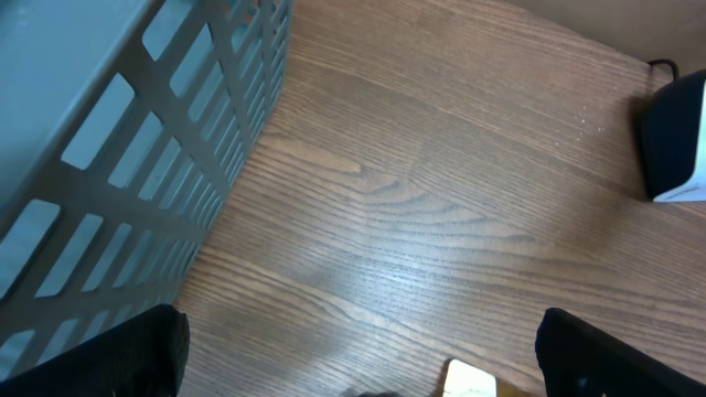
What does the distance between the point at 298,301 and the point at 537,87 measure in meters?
0.339

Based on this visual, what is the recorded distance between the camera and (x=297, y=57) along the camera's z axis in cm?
36.1

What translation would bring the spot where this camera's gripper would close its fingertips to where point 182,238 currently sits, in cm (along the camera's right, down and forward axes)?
(-10.9, -0.8, 13.4)

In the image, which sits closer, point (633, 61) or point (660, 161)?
point (660, 161)

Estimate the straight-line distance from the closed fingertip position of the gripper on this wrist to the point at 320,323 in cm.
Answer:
22.9

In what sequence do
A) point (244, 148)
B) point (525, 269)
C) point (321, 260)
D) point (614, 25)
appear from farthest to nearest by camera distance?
point (614, 25)
point (525, 269)
point (321, 260)
point (244, 148)

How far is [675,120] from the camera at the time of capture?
34.4 cm

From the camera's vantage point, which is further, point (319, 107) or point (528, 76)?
point (528, 76)

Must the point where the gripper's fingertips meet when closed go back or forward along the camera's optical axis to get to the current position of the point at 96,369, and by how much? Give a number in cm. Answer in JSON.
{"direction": "back", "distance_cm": 3.0}

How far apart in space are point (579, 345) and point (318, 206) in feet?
0.882

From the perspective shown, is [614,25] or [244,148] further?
[614,25]

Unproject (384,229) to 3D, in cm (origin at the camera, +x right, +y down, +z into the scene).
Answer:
(2.9, 2.8, 33.6)

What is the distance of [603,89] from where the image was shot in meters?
0.404

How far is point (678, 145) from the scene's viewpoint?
341 mm

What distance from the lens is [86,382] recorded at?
0.063 meters

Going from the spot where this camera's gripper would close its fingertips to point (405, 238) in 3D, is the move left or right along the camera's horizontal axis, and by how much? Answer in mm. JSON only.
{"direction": "right", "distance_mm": 49}

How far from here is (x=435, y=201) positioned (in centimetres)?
34.9

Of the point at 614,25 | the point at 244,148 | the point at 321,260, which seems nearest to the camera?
the point at 244,148

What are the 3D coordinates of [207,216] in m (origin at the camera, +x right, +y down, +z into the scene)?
(-0.110, 0.013, 0.270)

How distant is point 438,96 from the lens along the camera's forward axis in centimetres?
37.4

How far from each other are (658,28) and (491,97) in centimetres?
19.3

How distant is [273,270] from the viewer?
0.314m

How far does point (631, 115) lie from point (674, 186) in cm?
9.9

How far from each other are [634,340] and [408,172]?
276 millimetres

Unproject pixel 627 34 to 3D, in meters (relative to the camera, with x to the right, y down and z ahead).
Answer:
(0.306, -0.185, 0.397)

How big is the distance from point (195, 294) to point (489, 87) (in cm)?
35.4

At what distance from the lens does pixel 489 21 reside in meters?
0.403
